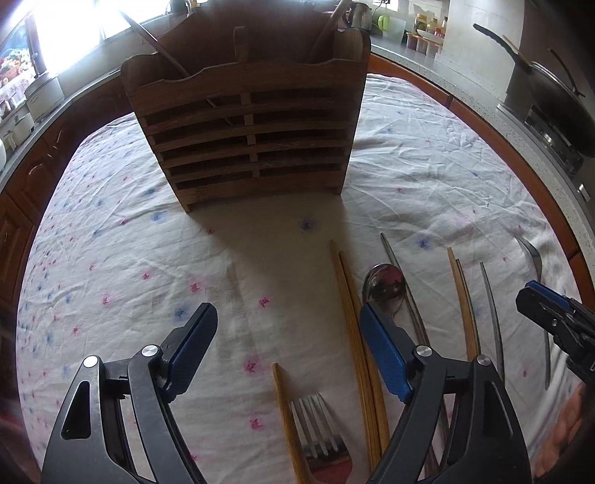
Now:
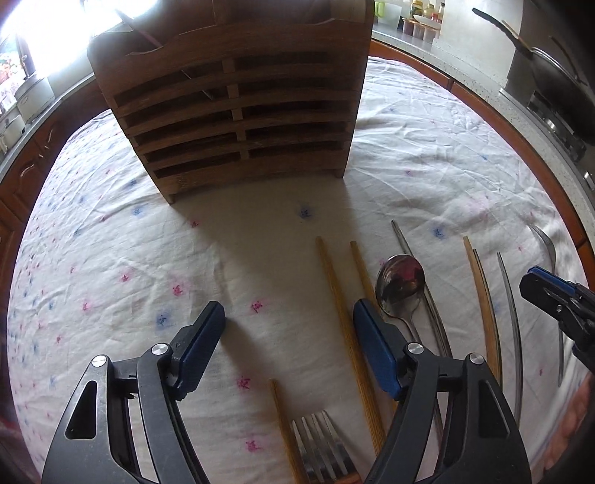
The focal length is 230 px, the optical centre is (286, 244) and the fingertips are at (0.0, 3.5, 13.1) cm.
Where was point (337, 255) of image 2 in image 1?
[333, 261]
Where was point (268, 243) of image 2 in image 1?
[274, 249]
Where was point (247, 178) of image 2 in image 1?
[257, 193]
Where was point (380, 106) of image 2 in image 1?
[379, 126]
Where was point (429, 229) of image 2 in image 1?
[415, 241]
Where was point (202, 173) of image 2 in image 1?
[218, 187]
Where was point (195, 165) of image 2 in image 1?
[212, 180]
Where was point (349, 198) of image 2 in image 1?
[345, 213]
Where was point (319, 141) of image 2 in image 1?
[321, 163]
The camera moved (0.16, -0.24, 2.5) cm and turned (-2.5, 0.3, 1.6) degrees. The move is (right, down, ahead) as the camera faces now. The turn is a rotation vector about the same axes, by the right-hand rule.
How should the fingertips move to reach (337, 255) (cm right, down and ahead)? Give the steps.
In image 1: (333, 261)
Lens distortion: small
Corrected for the turn = (333, 261) rotated by (2.5, -0.3, -1.6) degrees = (332, 250)
Shift in x = 332 - 337 = -5 px, too small to triangulate
Estimated depth ~ 13.4 cm
Right of the camera = (x - centre x) * depth / focal length = (337 - 286) * 13.4 / 230 = 3.0 cm
Down from the camera = (y - centre y) * depth / focal length = (255 - 244) * 13.4 / 230 = 0.6 cm
Offset = (right, down, depth) - fingertips = (3.0, 0.6, 13.4) - (0.0, 3.5, 13.1) = (3.0, -2.9, 0.3) cm
Would closing now pinch that exact spot? no
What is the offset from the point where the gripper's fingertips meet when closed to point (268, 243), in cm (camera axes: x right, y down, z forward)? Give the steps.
In image 1: (274, 249)
Lens distortion: small
Corrected for the turn = (274, 249) rotated by (2.5, -0.3, -1.6) degrees = (273, 239)
Shift in x = 273 - 268 = 5 px, too small to triangulate
Estimated depth ~ 13.9 cm
Right of the camera = (x - centre x) * depth / focal length = (268 - 286) * 13.9 / 230 = -1.1 cm
Down from the camera = (y - centre y) * depth / focal length = (243 - 244) * 13.9 / 230 = -0.1 cm
Offset = (right, down, depth) - fingertips = (-1.1, -0.1, 13.9) - (0.0, 3.5, 13.1) = (-1.1, -3.6, 0.8) cm
Would closing now pinch that exact spot? no
